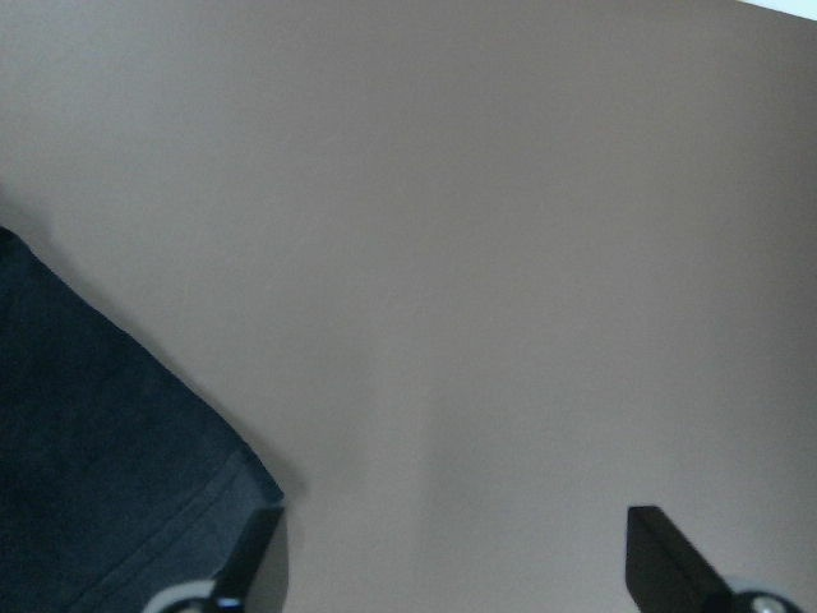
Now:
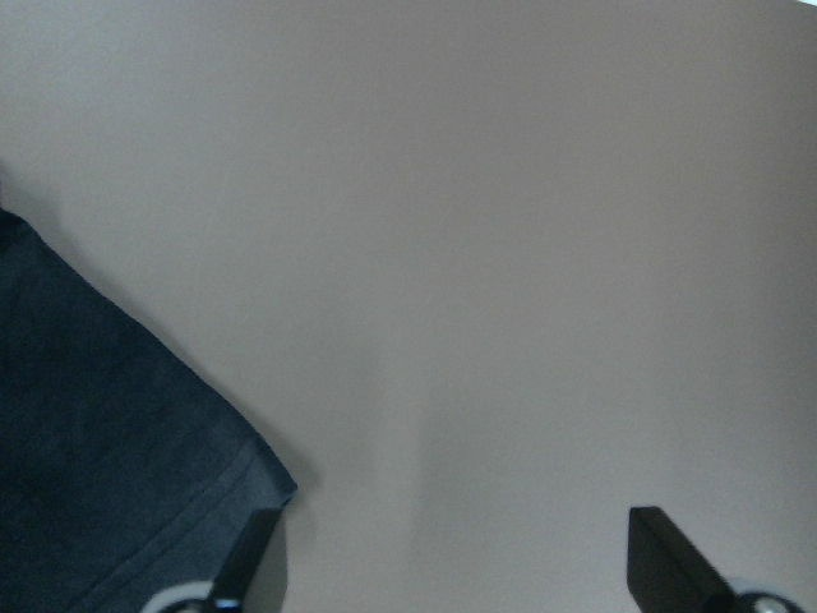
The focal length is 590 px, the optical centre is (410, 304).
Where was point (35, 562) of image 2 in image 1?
[24, 571]
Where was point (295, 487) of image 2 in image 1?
[282, 495]
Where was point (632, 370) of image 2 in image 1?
[616, 377]
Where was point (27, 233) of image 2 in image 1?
[17, 246]
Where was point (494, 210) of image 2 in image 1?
[480, 219]
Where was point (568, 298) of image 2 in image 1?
[553, 306]
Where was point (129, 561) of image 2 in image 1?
[117, 569]
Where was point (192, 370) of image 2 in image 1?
[180, 381]
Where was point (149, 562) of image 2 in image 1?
[138, 570]
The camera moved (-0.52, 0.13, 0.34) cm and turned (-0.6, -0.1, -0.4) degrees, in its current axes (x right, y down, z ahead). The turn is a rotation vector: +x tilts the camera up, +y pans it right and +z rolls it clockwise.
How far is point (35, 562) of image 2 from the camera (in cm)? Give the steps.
Match in image 1: (24, 571)
Lens distortion: small
With the camera's turn undone = (24, 571) rotated by (0.6, 0.1, 0.4) degrees = (25, 561)
Shift in x = 25 - 35 = -10 px
Pixels from centre = 25 - 410 = -385 px
Depth = (focal length * move right - pixels from centre * move ahead) / shift = (590 * (-0.52) - (-385) * 0.34) / (-10) = (-306.8 - (-130.9)) / (-10) = -175.9 / (-10) = 17.6 cm
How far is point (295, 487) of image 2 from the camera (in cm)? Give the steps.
Match in image 1: (282, 495)
Lens distortion: small
With the camera's turn undone = (282, 495) rotated by (0.6, 0.1, 0.4) degrees = (282, 487)
Shift in x = 282 - 295 = -13 px
Pixels from centre = 282 - 410 = -128 px
Depth = (focal length * move right - pixels from centre * move ahead) / shift = (590 * (-0.52) - (-128) * 0.34) / (-13) = (-306.8 - (-43.52)) / (-13) = -263.28 / (-13) = 20.3 cm
